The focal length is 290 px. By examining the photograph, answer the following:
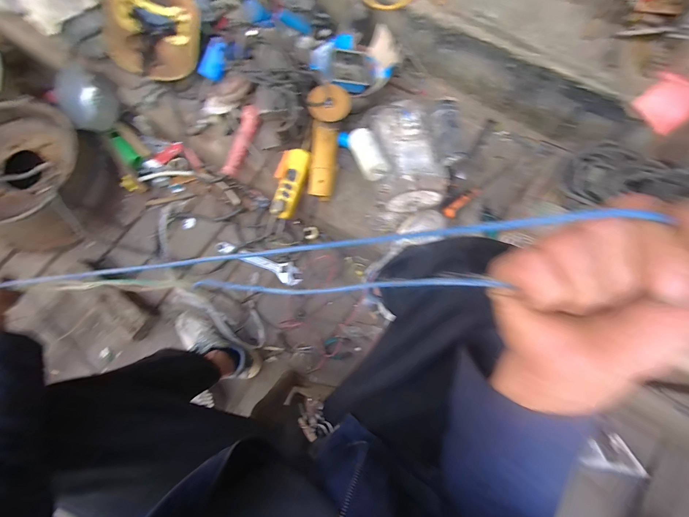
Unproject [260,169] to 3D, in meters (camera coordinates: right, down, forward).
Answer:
(-0.241, -0.255, 0.833)

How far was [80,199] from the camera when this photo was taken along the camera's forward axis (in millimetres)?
899

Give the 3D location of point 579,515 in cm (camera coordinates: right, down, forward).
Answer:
(66.8, 72.9, 82.7)

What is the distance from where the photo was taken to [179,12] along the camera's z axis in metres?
0.826

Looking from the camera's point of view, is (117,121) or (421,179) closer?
(421,179)

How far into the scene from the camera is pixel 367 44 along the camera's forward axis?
0.811m

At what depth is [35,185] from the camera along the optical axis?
3.015 feet

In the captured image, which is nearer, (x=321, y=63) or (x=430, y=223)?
(x=430, y=223)

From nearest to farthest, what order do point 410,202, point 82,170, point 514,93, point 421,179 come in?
point 421,179 < point 410,202 < point 514,93 < point 82,170

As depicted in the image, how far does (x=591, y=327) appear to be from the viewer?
155mm

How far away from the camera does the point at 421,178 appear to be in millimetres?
628

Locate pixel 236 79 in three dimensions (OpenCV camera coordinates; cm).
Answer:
(-30.2, -50.0, 81.6)

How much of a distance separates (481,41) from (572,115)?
0.302 metres

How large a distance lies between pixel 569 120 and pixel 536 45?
0.206 meters

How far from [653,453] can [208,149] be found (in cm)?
159.8

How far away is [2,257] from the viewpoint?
1034 mm

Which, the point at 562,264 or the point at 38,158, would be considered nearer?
the point at 562,264

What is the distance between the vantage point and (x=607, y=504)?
80.8 centimetres

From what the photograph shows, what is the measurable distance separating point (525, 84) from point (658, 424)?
1042 millimetres

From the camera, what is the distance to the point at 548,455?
8.07 inches

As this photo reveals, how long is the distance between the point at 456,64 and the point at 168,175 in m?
0.969

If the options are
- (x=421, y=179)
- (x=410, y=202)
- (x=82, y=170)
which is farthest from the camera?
(x=82, y=170)

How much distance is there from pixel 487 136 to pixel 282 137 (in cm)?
58.5
